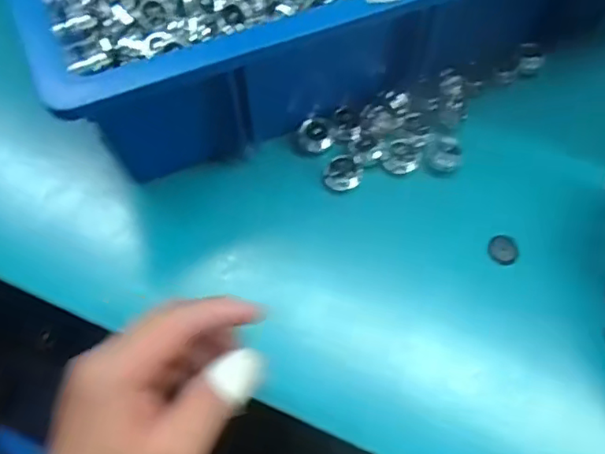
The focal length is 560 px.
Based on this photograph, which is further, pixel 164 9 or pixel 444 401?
pixel 164 9

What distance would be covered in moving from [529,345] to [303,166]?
7.53 inches

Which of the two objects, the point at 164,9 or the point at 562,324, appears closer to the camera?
the point at 562,324

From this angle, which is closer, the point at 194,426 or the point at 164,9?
the point at 194,426

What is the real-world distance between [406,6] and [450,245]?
0.16 metres

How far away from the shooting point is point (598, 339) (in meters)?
0.35

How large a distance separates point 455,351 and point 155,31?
302 millimetres

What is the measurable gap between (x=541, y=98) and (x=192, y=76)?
0.28 meters

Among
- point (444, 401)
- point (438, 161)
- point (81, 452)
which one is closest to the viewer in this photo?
point (81, 452)

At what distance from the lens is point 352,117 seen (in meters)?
0.41

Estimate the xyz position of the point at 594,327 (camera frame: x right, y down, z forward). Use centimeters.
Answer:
(18.6, 6.4, 34.8)

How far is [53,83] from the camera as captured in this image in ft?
0.97

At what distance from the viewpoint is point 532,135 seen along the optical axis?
414 millimetres

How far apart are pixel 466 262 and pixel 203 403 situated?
200 millimetres

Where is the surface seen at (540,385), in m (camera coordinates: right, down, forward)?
(0.145, 0.096, 0.335)

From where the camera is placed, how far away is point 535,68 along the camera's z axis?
0.45 m

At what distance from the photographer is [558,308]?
0.35 m

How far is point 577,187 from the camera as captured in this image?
0.39 m

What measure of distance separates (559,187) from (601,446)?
0.564ft

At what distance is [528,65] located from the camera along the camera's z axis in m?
0.45

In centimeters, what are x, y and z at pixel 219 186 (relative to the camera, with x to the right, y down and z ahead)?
(-6.0, -2.9, 41.3)

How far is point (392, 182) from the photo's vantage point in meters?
0.40

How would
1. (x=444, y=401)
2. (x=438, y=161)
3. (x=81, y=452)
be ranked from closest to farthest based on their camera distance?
(x=81, y=452) → (x=444, y=401) → (x=438, y=161)
